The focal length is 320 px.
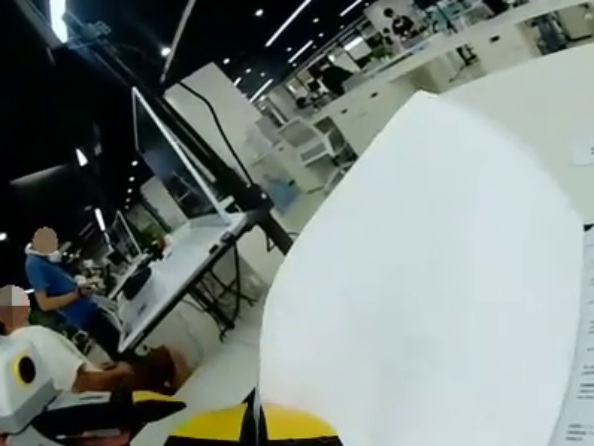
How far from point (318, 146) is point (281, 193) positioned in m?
1.06

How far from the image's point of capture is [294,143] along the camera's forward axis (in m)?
3.40

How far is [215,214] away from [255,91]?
5.21 meters

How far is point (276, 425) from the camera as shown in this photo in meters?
0.09

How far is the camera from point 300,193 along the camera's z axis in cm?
403.6

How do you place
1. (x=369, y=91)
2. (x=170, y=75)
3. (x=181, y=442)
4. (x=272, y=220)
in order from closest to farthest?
(x=181, y=442) < (x=272, y=220) < (x=369, y=91) < (x=170, y=75)

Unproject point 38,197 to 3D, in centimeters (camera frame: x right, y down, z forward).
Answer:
(-133.8, -19.4, 125.4)

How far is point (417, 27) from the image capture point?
434.8cm

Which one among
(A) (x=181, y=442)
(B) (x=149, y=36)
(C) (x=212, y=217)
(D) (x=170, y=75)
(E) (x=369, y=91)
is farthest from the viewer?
(D) (x=170, y=75)

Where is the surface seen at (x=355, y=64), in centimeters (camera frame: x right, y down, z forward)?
(115.3, -290.8, 522.6)

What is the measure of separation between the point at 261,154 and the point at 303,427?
4042 millimetres

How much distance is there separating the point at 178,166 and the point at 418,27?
5.60m

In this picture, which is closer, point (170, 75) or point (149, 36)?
point (149, 36)

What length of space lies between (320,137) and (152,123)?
9.303ft

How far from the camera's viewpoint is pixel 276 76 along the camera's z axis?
516.9cm

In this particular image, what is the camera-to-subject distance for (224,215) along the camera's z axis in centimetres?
43.0

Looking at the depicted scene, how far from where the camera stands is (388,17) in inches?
180.78

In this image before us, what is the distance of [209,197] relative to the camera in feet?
1.37

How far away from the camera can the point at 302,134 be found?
3243mm

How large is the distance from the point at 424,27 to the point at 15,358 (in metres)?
5.91

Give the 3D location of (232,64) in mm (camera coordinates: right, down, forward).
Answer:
(-1006, -2783, 4928)

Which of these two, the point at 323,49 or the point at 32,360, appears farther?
the point at 323,49

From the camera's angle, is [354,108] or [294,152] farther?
[294,152]
